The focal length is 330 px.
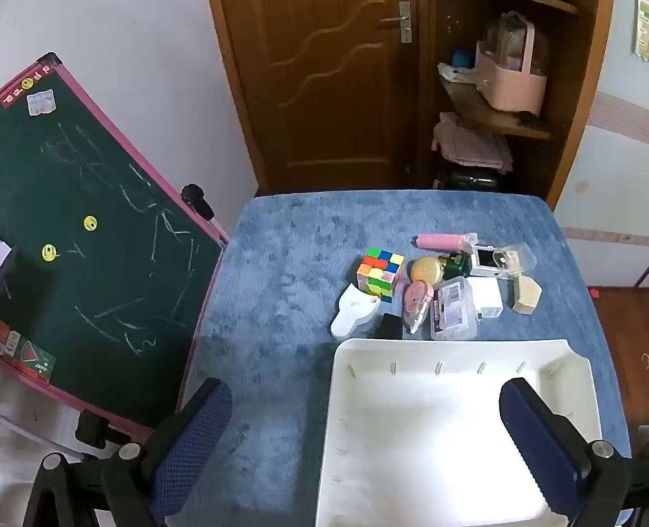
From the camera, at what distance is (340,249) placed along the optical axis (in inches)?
22.04

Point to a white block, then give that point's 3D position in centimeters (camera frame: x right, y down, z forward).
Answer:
(486, 297), at (23.1, 4.7, 42.4)

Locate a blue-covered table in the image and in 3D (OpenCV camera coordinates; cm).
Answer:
(277,305), at (-7.4, 6.5, 50.3)

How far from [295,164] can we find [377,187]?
17.18 inches

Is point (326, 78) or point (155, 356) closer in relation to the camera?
point (155, 356)

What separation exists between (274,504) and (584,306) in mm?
551

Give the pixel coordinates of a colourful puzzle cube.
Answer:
(380,274)

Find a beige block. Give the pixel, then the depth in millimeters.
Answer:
[526,295], 417 millimeters

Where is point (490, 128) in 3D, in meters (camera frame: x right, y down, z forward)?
(0.449, -0.387, 0.767)

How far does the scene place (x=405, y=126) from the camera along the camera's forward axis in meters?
1.368

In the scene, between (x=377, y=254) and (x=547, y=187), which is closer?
(x=377, y=254)

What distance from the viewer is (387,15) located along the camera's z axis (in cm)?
98.2

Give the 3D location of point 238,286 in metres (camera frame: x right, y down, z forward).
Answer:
(-0.147, 0.037, 0.540)

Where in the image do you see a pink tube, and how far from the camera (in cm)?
(444, 242), 50.0 cm

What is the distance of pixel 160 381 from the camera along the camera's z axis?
21.23 inches

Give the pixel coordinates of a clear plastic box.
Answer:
(452, 308)

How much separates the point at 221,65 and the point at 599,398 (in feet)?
5.304

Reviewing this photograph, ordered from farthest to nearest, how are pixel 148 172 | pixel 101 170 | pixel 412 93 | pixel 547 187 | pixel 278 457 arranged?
pixel 412 93
pixel 547 187
pixel 148 172
pixel 101 170
pixel 278 457

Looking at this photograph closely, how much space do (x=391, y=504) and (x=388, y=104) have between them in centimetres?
141.8

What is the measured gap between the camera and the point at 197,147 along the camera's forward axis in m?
1.135

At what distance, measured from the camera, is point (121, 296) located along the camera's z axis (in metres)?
0.510

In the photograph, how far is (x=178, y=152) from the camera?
102.3 cm

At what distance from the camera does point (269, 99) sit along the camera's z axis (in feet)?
4.430
